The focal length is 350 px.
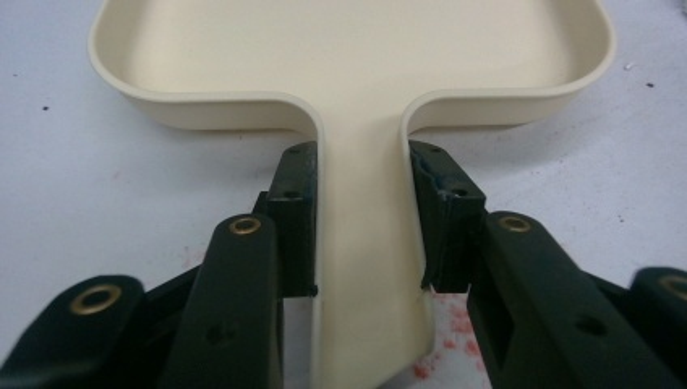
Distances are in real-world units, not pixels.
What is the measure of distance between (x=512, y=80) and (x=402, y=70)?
39mm

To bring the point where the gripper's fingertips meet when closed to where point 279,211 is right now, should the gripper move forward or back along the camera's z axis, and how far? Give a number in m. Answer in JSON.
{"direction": "back", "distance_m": 0.032}

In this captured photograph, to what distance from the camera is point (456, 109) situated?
10.5cm

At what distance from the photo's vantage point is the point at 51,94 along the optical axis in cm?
14.0

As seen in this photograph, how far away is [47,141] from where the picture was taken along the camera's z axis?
0.133m

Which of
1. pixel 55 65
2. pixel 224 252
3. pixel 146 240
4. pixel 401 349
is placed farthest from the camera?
pixel 55 65

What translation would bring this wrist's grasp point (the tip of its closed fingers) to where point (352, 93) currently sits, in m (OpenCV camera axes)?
(-0.002, -0.031, 0.017)

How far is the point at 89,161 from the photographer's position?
129mm

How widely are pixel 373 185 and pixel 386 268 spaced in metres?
0.025

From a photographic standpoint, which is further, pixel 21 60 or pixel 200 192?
pixel 21 60

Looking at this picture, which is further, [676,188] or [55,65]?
[55,65]

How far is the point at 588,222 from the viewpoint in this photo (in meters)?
0.117

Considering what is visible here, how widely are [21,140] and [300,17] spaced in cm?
11.7

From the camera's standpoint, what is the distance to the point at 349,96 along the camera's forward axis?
12.4 cm

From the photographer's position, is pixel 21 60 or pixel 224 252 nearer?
pixel 224 252

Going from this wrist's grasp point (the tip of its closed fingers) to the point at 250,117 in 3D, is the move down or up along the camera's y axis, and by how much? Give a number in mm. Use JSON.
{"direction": "up", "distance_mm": 19}

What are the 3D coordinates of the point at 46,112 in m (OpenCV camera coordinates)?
(-0.117, -0.032, 0.137)

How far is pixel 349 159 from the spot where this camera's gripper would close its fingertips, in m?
0.009

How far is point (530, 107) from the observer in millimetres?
104

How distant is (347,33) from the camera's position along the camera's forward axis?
0.137 m

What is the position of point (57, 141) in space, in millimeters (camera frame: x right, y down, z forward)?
(-109, -20, 132)

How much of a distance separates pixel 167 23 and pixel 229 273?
0.402ft

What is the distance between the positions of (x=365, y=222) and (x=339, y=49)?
2.76 inches

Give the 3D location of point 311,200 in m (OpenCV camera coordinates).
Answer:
(-0.007, 0.001, 0.077)

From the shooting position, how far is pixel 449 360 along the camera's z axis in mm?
101

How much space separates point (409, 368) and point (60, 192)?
132 millimetres

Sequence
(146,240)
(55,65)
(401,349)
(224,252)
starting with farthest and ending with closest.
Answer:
(55,65) → (146,240) → (401,349) → (224,252)
